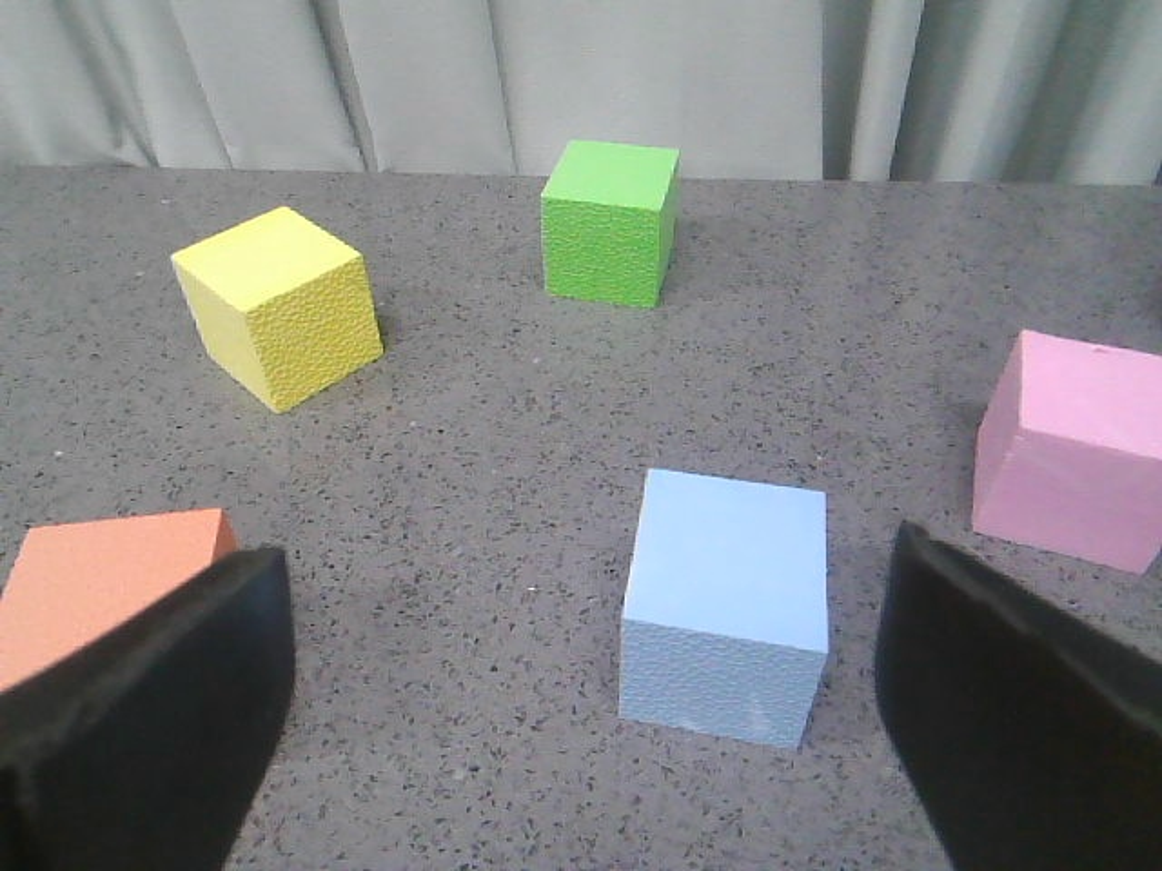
Question: A point one quarter of the way from the yellow cube near x=276, y=291 toward the smooth block near x=723, y=617 lies on which side of the yellow cube near x=276, y=291, right or left?
Answer: Right

Question: If a background remover erased everything farther away than the nearer of the yellow cube near x=276, y=291 and the smooth block near x=723, y=617, would the yellow cube near x=276, y=291 be erased?
Answer: Yes

